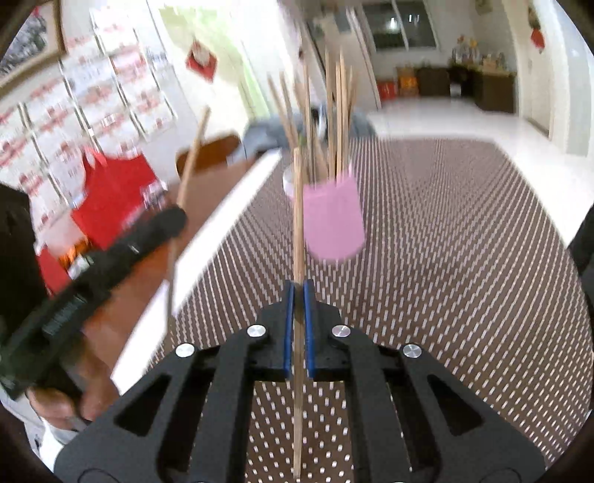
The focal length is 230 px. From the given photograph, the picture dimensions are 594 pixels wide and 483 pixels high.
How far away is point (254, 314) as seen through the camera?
11.05 inches

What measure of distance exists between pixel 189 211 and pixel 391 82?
14.082 feet

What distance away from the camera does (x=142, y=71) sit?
0.874m

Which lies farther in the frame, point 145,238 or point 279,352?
point 145,238

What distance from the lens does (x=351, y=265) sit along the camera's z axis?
29.4cm

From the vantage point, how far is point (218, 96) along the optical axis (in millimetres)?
1664

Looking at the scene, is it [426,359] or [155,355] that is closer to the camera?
[426,359]

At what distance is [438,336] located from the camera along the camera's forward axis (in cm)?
18.5

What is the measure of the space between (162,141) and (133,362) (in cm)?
123.0

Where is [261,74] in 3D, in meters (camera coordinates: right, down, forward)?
(-0.331, -1.591, 1.933)

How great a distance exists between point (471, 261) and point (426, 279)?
0.071 meters

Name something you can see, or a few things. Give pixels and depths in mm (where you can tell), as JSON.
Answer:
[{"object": "chopstick", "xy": [297, 207]}, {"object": "red bag", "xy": [111, 193], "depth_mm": 680}, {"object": "cup", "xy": [332, 219], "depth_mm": 250}, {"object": "mat", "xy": [445, 242], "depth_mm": 265}]

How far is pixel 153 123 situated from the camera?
103.0 cm

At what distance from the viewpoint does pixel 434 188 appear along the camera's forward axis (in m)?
0.350

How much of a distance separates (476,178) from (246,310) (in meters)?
0.466

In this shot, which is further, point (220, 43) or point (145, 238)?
point (220, 43)

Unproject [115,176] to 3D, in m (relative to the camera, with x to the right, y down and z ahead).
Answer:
(-0.700, -0.216, 0.687)

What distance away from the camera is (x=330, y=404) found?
172 millimetres
